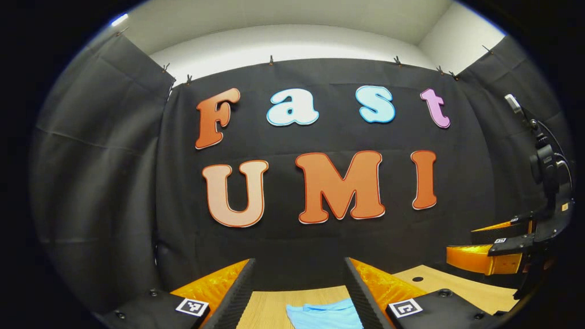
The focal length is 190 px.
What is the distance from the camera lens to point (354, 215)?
0.700 m

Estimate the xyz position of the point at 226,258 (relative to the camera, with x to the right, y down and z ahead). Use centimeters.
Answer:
(-31.0, 47.3, 69.2)

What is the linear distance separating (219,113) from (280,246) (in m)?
0.777

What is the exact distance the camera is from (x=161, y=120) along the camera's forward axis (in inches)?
33.13

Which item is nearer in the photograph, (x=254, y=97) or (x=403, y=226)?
(x=403, y=226)

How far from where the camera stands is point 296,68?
873 millimetres

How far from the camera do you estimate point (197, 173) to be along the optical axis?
2.603 ft

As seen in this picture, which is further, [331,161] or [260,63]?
[260,63]

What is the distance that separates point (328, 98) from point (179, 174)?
841 mm

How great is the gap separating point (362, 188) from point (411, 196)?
24.7 cm

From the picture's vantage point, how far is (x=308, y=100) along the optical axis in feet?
2.738

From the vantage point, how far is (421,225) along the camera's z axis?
0.656m

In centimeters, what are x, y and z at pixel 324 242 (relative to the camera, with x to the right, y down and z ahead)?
(13.4, 37.6, 70.5)

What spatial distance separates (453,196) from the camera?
2.200 ft

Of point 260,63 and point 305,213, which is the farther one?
point 260,63

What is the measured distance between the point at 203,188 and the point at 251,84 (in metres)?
0.643

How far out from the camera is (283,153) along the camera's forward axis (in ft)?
2.575

